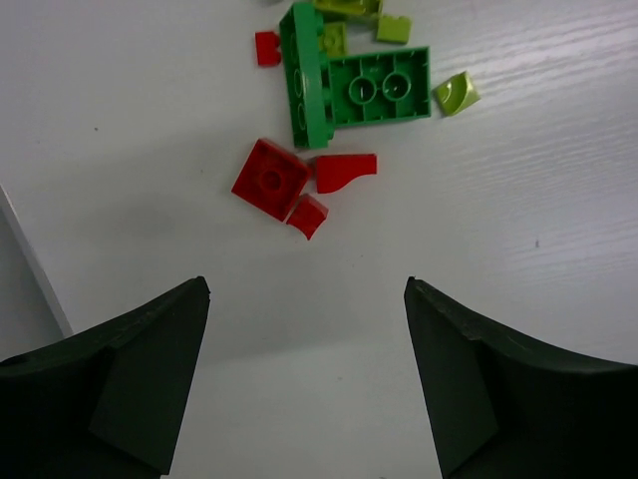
Which is the closer of the two, the red square brick at 269,181 or the spot at 129,453?
=> the spot at 129,453
how far is it the red square brick at 269,181 to the spot at 398,409
=> about 6.8 inches
Measure the straight-line distance from the green plate at 378,87 to the spot at 129,453.
=> about 6.8 inches
Measure the spot at 8,166 to the spot at 514,147, straight line.
=> about 11.5 inches
the camera and the spot at 8,166 more than 20 inches apart? Reply YES or NO.
=> NO
